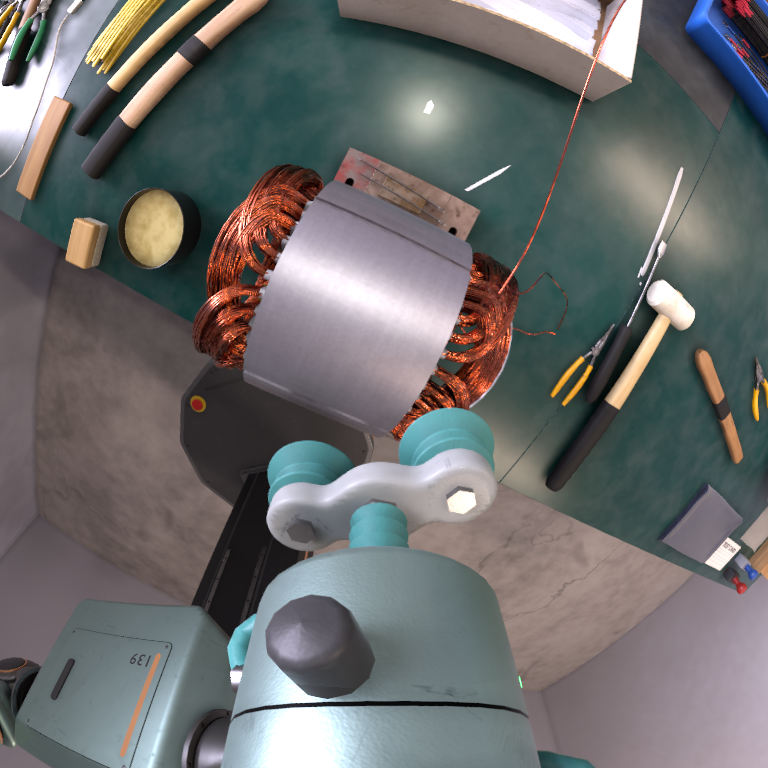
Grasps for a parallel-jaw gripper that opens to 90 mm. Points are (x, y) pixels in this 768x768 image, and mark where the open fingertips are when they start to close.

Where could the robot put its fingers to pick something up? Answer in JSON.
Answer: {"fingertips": [[28, 149], [53, 165]]}

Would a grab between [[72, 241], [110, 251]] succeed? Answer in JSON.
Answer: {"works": true}

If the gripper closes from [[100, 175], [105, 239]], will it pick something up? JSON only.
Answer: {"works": false, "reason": "finger_hits_object"}

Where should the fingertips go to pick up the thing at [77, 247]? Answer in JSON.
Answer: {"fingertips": [[82, 274], [101, 206]]}

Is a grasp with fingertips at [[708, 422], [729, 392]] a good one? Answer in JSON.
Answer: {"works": true}

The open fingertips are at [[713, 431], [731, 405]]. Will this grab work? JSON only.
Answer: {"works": true}

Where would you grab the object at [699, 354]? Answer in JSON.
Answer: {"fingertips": [[710, 422], [729, 399]]}

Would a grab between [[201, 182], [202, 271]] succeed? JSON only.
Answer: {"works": false, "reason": "slips"}

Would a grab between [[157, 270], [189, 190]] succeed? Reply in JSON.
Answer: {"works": true}

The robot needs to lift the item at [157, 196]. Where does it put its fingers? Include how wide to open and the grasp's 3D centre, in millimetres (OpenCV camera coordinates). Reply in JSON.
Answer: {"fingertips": [[164, 270], [167, 184]], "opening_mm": 90, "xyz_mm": [-223, -159, 330]}

